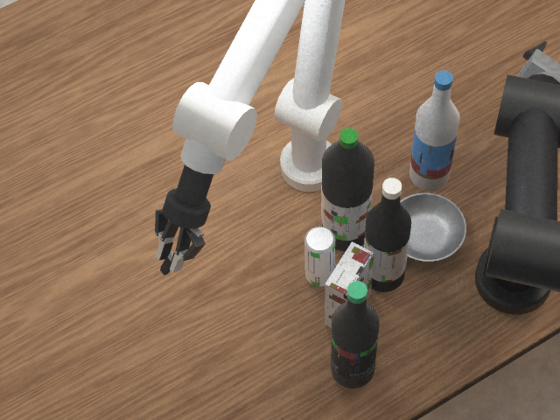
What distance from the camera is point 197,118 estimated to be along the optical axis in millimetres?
1645

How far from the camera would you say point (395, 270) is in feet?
6.648

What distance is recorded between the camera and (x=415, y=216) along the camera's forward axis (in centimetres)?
216.0

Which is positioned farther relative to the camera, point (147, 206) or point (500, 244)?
point (147, 206)

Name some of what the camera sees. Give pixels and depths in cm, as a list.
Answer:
- can (319,255): 199.3 cm
- bowl (434,227): 214.9 cm

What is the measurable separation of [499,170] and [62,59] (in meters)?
0.901

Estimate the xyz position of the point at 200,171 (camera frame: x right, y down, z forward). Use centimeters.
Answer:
(-11.4, -5.5, 168.8)

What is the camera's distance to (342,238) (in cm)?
209.4

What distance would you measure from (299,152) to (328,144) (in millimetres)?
100

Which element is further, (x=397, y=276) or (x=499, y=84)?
(x=499, y=84)

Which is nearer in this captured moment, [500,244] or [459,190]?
[500,244]

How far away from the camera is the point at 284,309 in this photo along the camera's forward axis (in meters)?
2.079

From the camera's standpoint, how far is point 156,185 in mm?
2219

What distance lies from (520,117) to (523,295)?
334 millimetres

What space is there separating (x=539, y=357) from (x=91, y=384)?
1255 mm

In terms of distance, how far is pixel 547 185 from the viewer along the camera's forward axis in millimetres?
1791

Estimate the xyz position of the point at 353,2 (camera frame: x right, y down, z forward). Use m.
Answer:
(0.152, -0.431, 2.429)

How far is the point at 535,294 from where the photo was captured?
2040 mm
